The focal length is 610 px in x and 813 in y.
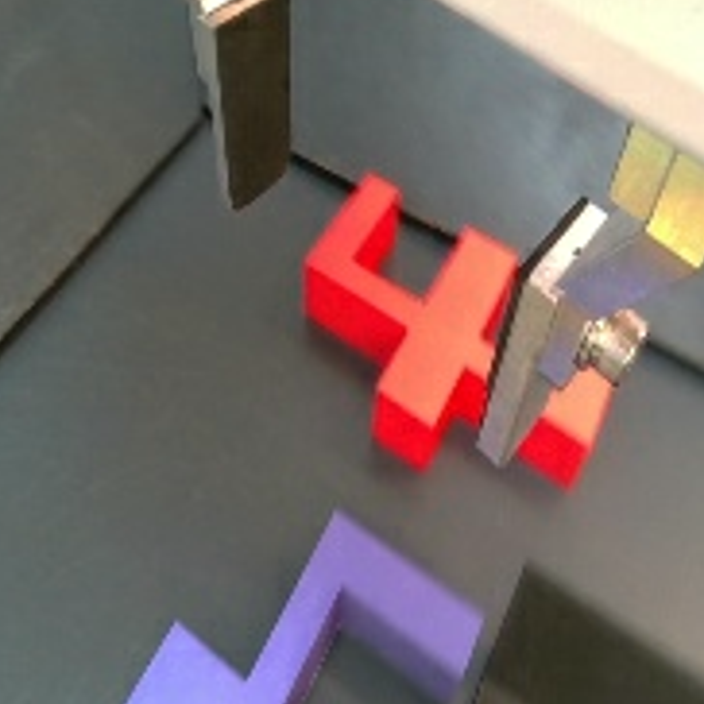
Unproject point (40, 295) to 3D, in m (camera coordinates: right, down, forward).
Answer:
(-0.174, -0.023, 0.332)

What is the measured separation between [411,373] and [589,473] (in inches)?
3.87

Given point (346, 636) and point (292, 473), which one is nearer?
point (346, 636)

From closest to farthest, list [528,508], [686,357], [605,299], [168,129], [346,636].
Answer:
[605,299], [346,636], [528,508], [686,357], [168,129]

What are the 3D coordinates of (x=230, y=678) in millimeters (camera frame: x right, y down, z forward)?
(-45, 90, 215)

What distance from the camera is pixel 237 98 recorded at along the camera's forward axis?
16.5cm

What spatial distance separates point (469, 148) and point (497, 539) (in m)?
0.18

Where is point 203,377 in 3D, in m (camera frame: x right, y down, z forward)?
(-0.079, 0.010, 0.319)

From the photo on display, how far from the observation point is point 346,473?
0.967 ft

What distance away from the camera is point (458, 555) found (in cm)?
27.6

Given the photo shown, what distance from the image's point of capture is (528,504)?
29.1 cm

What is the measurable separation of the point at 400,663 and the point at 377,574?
0.03 meters

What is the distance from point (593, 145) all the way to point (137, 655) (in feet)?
1.00

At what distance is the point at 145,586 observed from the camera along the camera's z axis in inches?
10.27

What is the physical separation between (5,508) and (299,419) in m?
0.14

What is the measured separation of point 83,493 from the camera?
11.10 inches

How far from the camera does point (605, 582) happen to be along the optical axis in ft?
0.90

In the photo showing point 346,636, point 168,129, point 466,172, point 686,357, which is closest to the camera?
point 346,636

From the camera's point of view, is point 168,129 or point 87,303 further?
point 168,129

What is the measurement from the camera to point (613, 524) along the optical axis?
11.35 inches

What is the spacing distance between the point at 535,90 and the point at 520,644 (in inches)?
9.12

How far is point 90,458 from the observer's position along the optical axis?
0.956 feet
